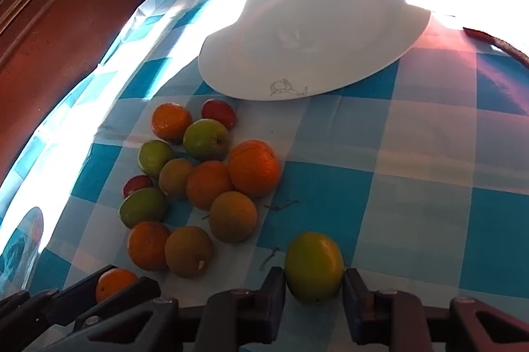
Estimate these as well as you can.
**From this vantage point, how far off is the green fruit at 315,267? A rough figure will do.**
Close to 14 centimetres.

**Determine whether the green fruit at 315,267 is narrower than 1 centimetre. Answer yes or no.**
no

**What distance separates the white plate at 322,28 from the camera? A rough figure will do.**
27 centimetres or so.

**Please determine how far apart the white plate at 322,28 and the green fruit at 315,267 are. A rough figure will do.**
Around 22 centimetres.

